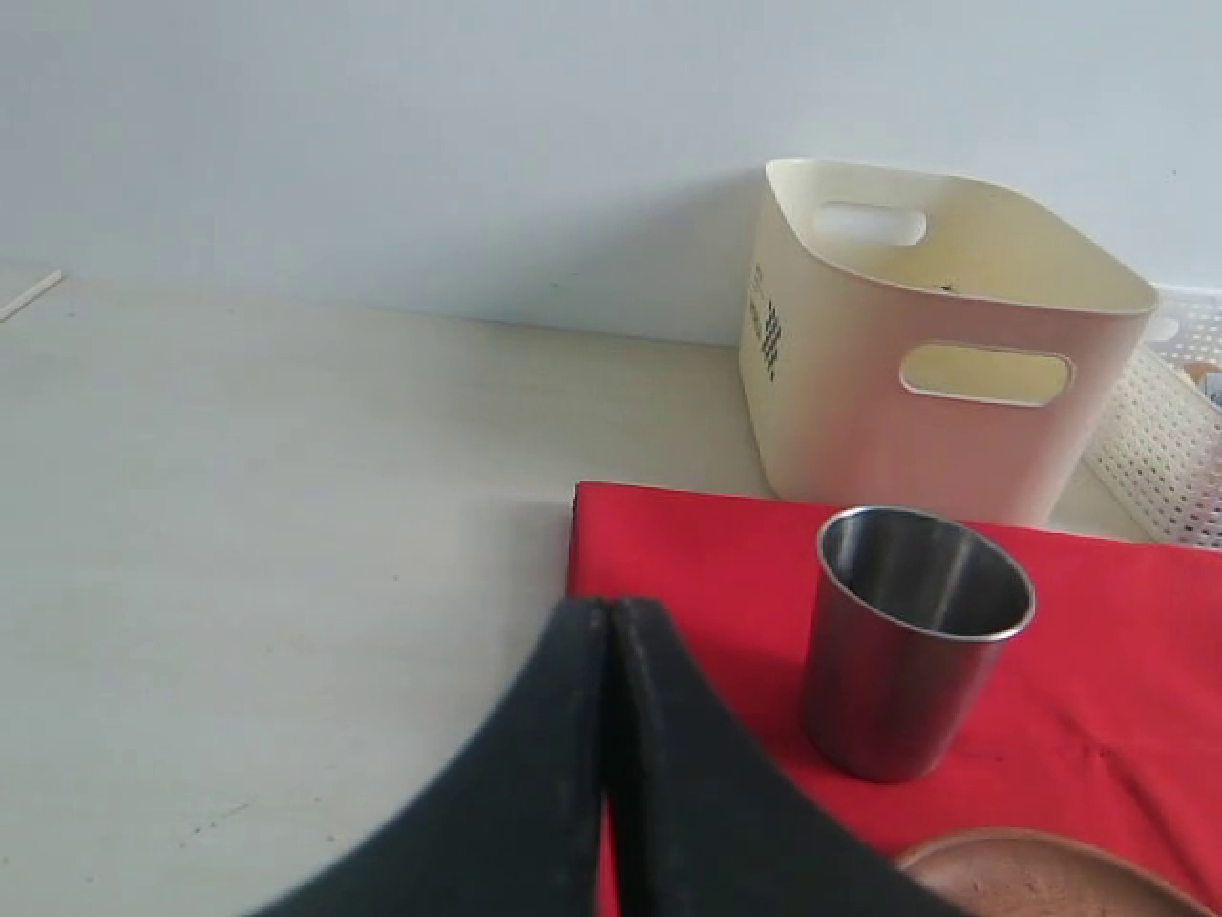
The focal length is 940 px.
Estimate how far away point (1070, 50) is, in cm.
58.4
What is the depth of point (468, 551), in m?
0.451
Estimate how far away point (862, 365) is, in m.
0.452
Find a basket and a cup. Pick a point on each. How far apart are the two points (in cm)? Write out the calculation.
Basket: at (940, 339), depth ≈ 43.4 cm
Cup: at (923, 600), depth ≈ 36.0 cm
Offset in the image plane ≈ 11.1 cm
Depth offset = 43.4 − 36.0 = 7.4 cm
Distance = √(offset in the image plane² + depth offset²) = √(11.1² + 7.4²) = 13.3 cm
